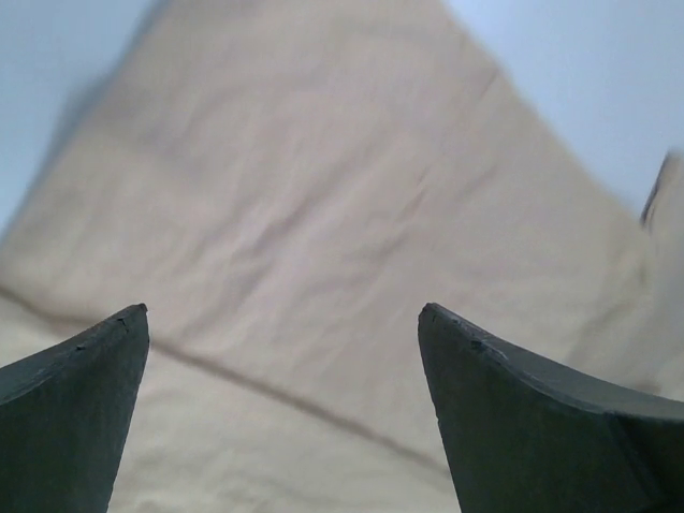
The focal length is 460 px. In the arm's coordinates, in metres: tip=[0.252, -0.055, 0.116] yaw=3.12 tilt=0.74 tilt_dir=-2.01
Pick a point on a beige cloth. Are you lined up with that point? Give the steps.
Beige cloth: at (313, 177)
Spot straight below the gripper: (211, 252)
Error right in the image ≈ 0.060 m
Error up in the image ≈ 0.039 m
Image right, in the arm's axes = (cos(yaw), sin(yaw)) = (cos(3.12), sin(3.12)) = (-1.000, 0.022)
Image up, in the arm's axes = (-sin(yaw), cos(yaw)) = (-0.022, -1.000)
Move = error right × image right + error up × image up = 0.060 × (-1.000, 0.022) + 0.039 × (-0.022, -1.000) = (-0.061, -0.038) m
New position = tip + move = (0.252, -0.055) + (-0.061, -0.038) = (0.191, -0.093) m
Length of the move = √((-0.061)² + (-0.038)²) = 0.072 m
Lined up (within 0.02 m)? 0.072 ≥ 0.02, so no
